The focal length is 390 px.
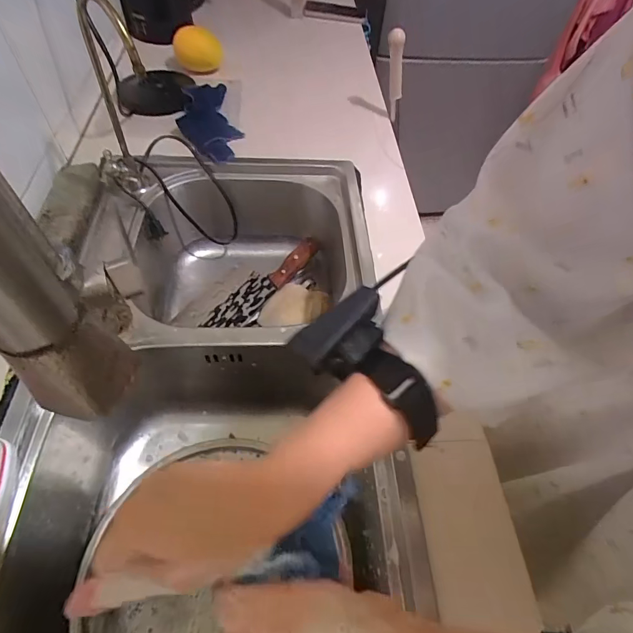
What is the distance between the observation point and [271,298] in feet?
2.133

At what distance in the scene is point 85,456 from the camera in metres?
0.473

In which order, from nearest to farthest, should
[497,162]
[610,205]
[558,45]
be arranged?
[610,205]
[497,162]
[558,45]

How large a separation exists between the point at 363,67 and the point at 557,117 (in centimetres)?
101.7

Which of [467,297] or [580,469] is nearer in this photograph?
[467,297]

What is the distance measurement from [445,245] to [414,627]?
23.1 centimetres

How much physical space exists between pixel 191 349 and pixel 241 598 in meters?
0.305

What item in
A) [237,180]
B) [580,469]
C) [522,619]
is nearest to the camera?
[522,619]

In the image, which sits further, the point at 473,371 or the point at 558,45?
the point at 558,45

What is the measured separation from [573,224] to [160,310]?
0.559 metres

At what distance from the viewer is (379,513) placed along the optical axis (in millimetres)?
381

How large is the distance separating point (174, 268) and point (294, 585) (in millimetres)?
554

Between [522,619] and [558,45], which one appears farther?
[558,45]

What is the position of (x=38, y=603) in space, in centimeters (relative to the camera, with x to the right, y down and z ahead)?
(-28.0, 28.9, 39.7)

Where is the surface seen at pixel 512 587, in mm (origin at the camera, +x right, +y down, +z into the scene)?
(174, 239, 349)

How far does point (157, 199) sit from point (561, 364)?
58.0 cm

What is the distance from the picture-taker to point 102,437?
0.488 metres

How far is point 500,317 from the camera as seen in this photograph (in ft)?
0.758

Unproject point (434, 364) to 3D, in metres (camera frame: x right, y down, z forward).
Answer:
(0.073, 0.030, 0.242)

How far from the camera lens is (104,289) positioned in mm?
387

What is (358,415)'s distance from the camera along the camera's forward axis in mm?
241

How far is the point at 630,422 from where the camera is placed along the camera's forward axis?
1.149 feet

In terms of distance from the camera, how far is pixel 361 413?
241 mm
